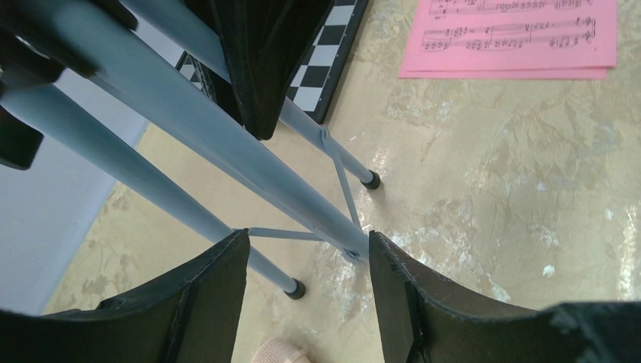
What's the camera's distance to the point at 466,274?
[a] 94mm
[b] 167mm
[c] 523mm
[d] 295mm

[d] 295mm

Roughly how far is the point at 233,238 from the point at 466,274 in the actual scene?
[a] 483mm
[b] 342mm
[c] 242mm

[c] 242mm

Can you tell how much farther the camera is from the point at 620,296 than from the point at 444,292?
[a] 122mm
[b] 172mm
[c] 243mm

[b] 172mm

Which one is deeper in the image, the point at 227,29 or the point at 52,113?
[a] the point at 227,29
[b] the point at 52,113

[a] the point at 227,29

